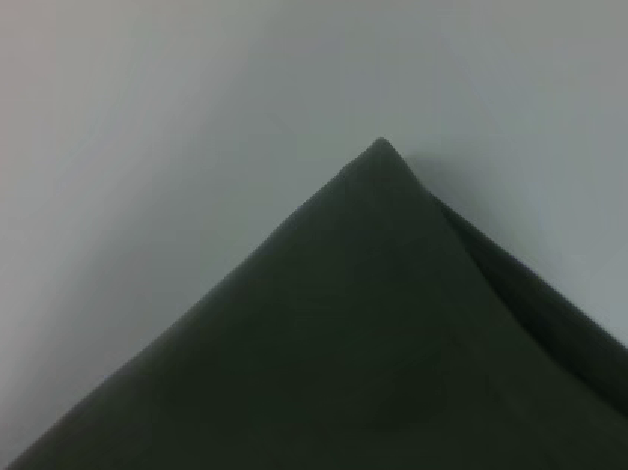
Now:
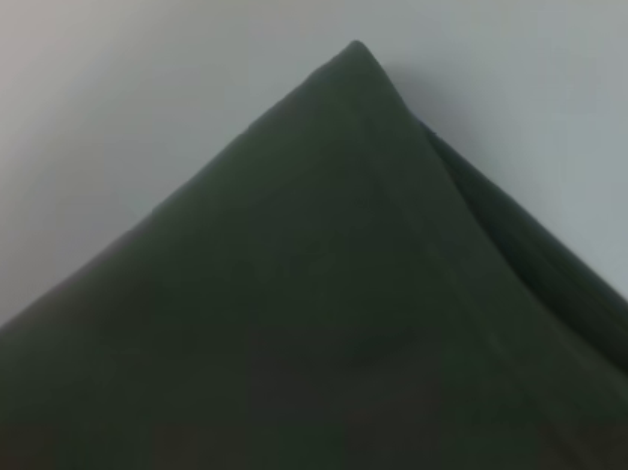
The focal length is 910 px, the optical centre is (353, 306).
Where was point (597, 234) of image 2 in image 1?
[604, 295]
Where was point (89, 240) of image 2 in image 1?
[153, 320]
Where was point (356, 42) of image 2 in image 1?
[380, 139]
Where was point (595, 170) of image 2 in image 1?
[600, 238]
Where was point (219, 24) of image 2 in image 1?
[260, 125]
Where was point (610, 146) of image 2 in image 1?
[613, 215]
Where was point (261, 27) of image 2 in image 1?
[297, 125]
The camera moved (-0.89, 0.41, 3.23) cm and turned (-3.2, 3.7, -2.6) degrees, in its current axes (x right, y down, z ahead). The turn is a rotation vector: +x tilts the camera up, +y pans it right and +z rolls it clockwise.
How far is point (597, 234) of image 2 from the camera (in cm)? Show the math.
In image 1: (604, 295)
Lens distortion: small
With the camera's turn undone = (604, 295) rotated by (3.2, -3.7, 2.6) degrees = (544, 255)
Parallax in x = 544 - 597 = -53 px
Pixels from centre = 544 - 353 = 191 px
Depth = (focal length * move right - pixels from centre * move ahead) / parallax = (910 * (-0.89) - 191 * 3.23) / (-53) = (-809.9 - 616.93) / (-53) = -1426.83 / (-53) = 26.9 cm
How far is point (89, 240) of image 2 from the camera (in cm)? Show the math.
In image 1: (153, 320)
Lens distortion: small
With the camera's turn undone = (153, 320) rotated by (3.2, -3.7, 2.6) degrees = (91, 258)
Parallax in y = 258 - 240 = 18 px
Pixels from centre = 258 - 306 = -48 px
Depth = (focal length * move down - pixels from centre * move ahead) / parallax = (910 * 0.41 - (-48) * 3.23) / 18 = (373.1 - (-155.04)) / 18 = 528.14 / 18 = 29.3 cm
